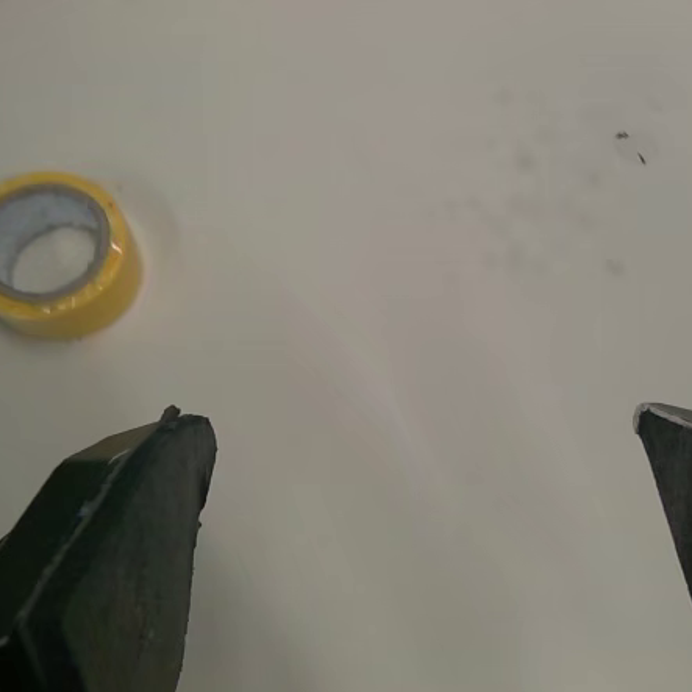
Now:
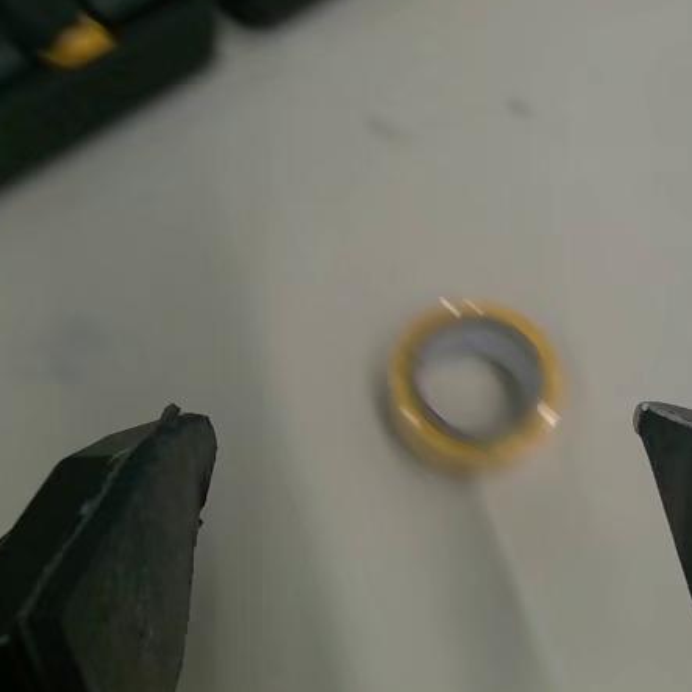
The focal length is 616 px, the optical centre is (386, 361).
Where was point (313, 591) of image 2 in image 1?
out of view
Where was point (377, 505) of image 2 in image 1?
[8, 386]
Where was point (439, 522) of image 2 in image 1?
[69, 385]
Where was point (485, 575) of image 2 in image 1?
[115, 416]
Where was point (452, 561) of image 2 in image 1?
[85, 413]
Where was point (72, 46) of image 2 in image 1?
out of view
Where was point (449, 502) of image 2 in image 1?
[75, 366]
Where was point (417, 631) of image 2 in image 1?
hidden
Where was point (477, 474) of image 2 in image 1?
[97, 335]
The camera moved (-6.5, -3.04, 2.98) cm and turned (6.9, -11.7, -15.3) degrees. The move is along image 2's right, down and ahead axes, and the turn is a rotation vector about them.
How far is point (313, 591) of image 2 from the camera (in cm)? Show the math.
Match in image 1: out of view, so can't triangulate
Depth by eye ≈ 14.1 cm
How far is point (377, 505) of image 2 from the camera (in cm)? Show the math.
Match in image 1: (8, 386)
Lens distortion: small
Corrected for the turn = (8, 386) rotated by (-6.9, 11.7, 15.3) degrees = (159, 378)
Disparity in x = 159 - 377 = -218 px
Pixels from centre = 159 - 386 = -227 px
Depth = (focal length · move right - pixels from centre · move ahead) / disparity = (616 · (-6.5) - (-227) · 2.98) / (-218) = (-4004 - (-676.46)) / (-218) = -3327.54 / (-218) = 15.3 cm
